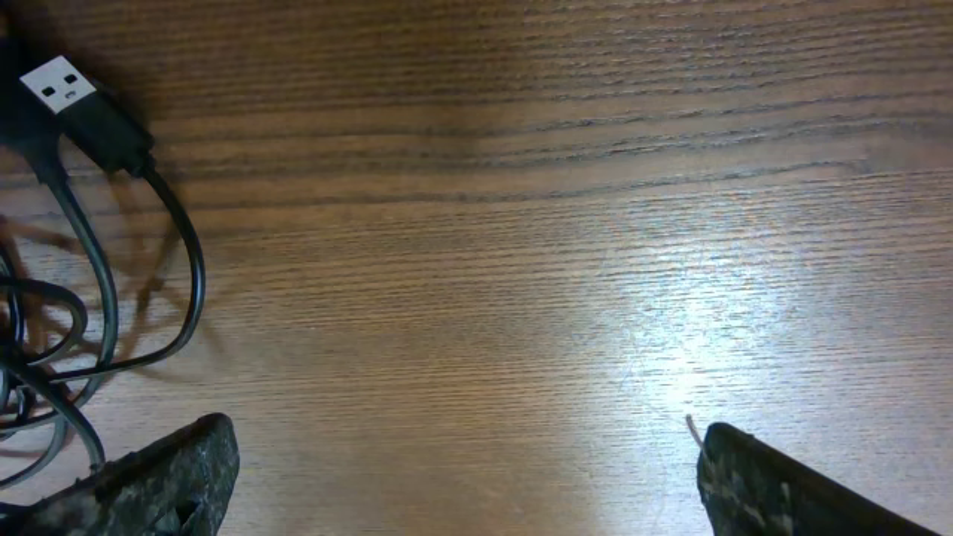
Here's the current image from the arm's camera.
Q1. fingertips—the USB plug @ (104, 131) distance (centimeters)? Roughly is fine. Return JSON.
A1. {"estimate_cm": 13}

